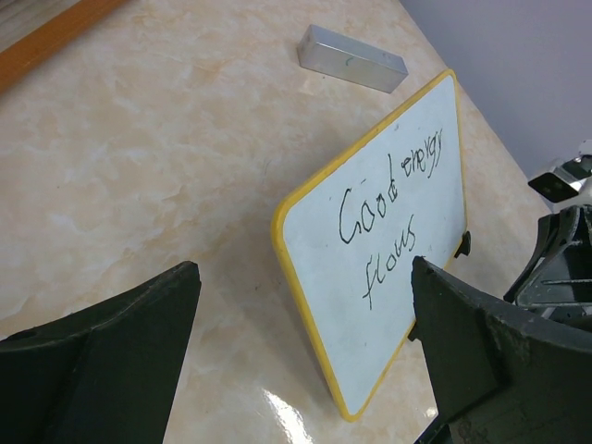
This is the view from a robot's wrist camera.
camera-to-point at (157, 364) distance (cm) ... 10.6
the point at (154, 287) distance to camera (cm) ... 11.0
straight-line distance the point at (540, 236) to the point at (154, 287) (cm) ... 41.2
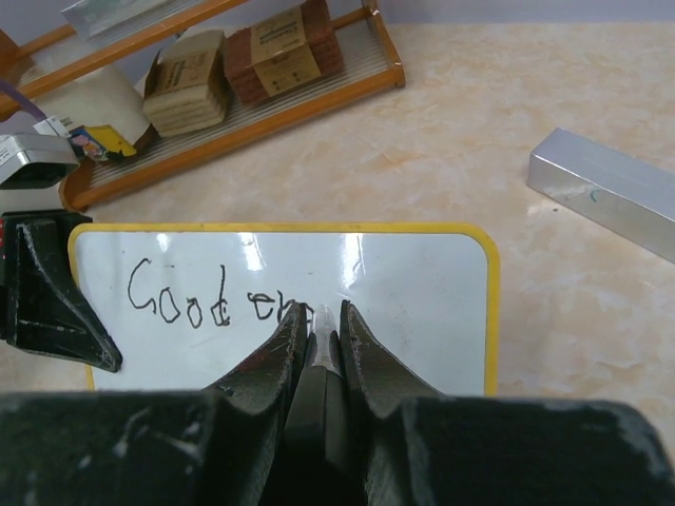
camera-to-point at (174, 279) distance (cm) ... 26.8
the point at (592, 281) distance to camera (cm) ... 32.5
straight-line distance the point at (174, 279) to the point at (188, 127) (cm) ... 37.3
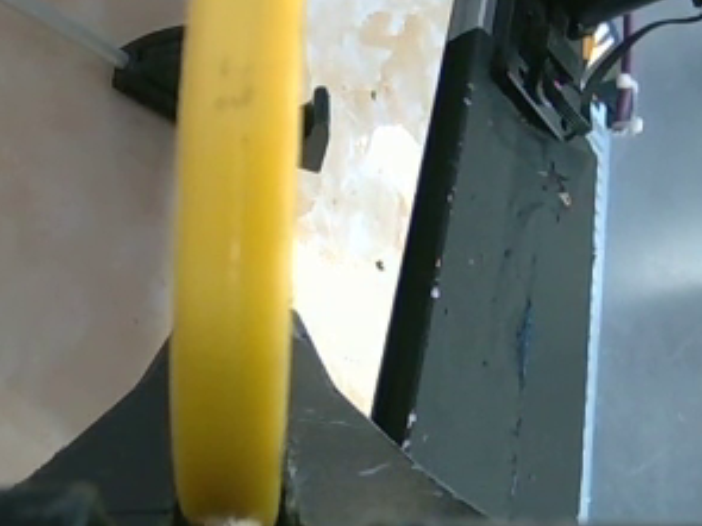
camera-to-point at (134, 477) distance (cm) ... 7.9
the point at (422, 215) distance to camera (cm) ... 38.4
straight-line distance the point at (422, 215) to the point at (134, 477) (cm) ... 31.1
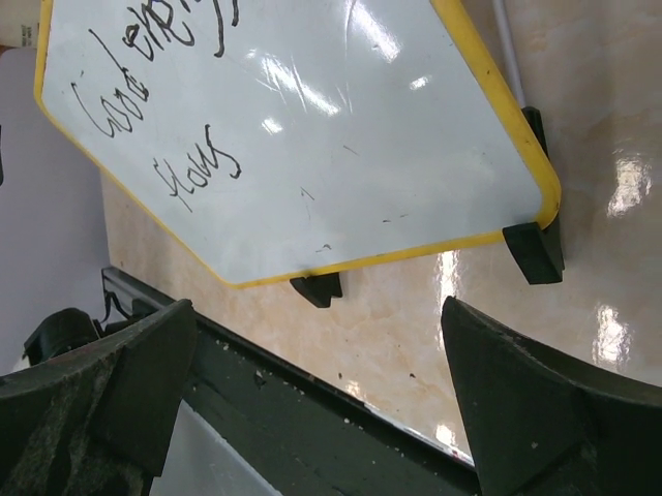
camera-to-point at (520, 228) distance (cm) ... 15.7
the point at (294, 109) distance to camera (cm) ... 18.1
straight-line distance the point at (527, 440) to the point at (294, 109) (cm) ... 15.3
